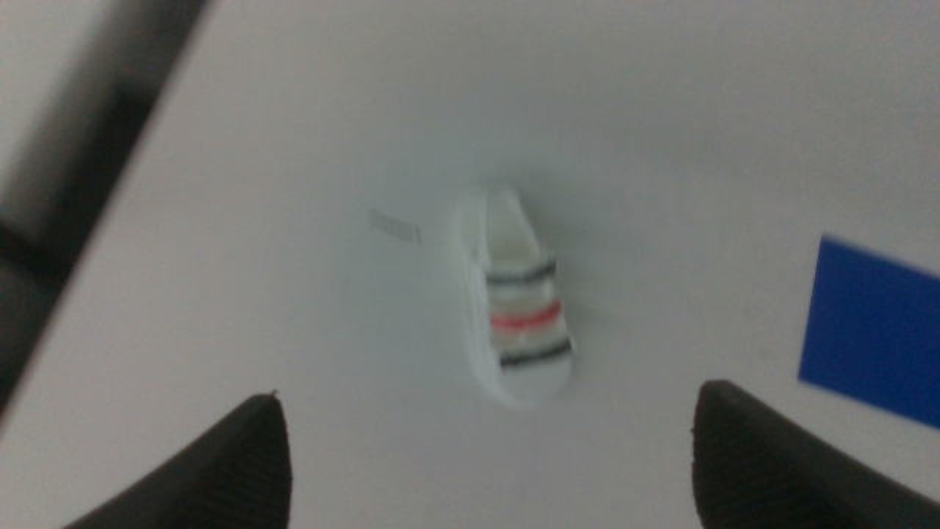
| end effector lateral offset to the shoe at [513, 312] | Right: 2 cm. |
| range to the shoe at [513, 312] | 34 cm. |
